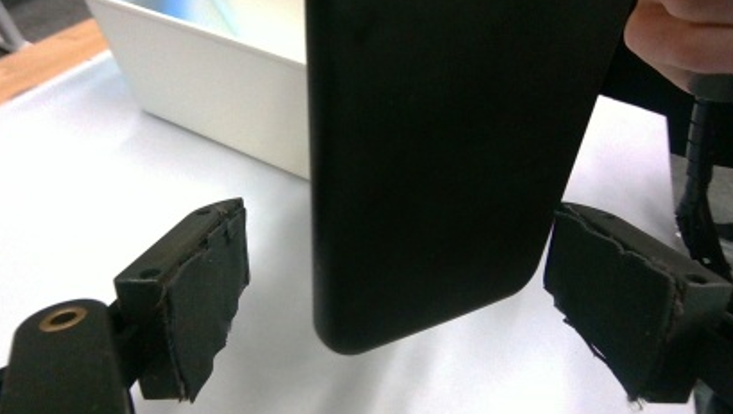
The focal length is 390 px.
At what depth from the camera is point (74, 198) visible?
9.75 inches

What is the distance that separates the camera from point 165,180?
265mm

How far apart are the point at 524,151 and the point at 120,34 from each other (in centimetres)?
26.5

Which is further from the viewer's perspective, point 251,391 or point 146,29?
point 146,29

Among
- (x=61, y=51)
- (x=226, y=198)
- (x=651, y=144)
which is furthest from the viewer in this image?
(x=61, y=51)

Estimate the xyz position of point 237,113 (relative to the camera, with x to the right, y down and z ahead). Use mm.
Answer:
(-84, -60, 251)

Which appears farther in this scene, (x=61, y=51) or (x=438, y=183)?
(x=61, y=51)

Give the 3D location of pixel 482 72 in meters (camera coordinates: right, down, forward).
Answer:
(0.022, -0.025, 0.074)

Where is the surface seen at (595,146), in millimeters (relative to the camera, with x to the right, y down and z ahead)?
(200, -53, 340)

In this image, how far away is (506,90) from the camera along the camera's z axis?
0.08 meters

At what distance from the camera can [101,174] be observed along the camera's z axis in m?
0.26

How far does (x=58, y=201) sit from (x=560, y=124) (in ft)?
0.94

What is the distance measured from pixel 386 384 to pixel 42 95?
344 mm

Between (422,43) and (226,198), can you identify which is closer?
(422,43)

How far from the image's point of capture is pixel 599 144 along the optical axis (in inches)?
13.46

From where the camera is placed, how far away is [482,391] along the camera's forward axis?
19.8 centimetres

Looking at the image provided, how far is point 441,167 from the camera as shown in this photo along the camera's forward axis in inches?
3.23

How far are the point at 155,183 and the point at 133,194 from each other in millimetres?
15

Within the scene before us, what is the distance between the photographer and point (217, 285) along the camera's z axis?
7.5 centimetres

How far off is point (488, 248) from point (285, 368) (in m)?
0.14

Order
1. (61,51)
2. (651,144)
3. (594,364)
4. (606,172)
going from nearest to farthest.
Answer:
1. (594,364)
2. (606,172)
3. (651,144)
4. (61,51)

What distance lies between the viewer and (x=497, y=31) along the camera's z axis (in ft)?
0.23

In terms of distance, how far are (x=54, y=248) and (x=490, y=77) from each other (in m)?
0.26
